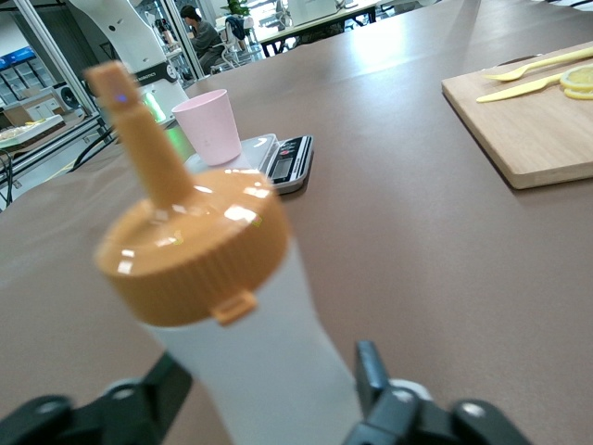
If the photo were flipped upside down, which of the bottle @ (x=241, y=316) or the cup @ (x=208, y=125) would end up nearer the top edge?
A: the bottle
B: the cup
A

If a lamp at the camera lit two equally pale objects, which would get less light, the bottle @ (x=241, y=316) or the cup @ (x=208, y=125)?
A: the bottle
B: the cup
B

